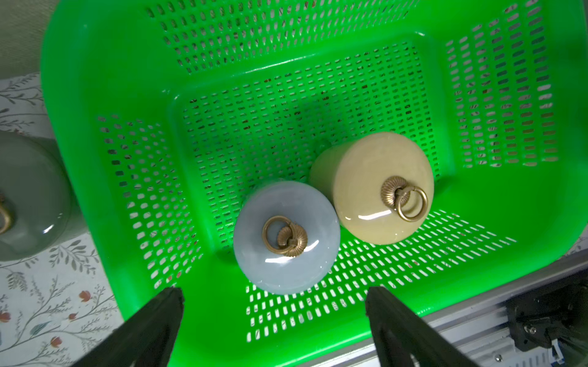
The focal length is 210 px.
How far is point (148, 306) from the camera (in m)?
0.08
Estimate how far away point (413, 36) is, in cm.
23.3
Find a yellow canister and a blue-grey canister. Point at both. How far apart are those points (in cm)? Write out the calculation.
Yellow canister: at (360, 197), depth ~ 14.9 cm
Blue-grey canister: at (270, 270), depth ~ 14.1 cm
Gap across the image ~ 7.9 cm
Depth gap = 14.9 - 14.1 = 0.8 cm
Distance = sqrt(gap across the image**2 + depth gap**2) = sqrt(7.9**2 + 0.8**2) = 7.9 cm
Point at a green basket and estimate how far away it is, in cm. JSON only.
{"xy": [127, 95], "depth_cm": 15.8}
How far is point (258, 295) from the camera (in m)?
0.19
